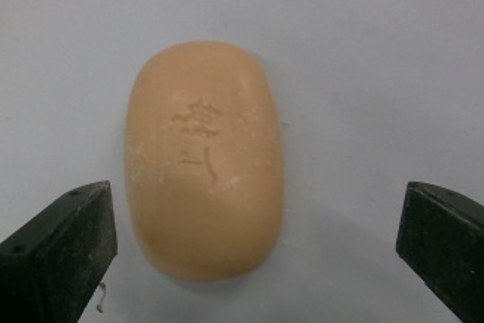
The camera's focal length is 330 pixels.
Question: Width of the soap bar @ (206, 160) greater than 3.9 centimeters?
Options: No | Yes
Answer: Yes

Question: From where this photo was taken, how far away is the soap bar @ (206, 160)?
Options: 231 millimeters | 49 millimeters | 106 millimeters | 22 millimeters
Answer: 106 millimeters

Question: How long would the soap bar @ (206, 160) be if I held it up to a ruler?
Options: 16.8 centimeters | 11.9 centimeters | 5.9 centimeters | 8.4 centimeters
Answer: 8.4 centimeters

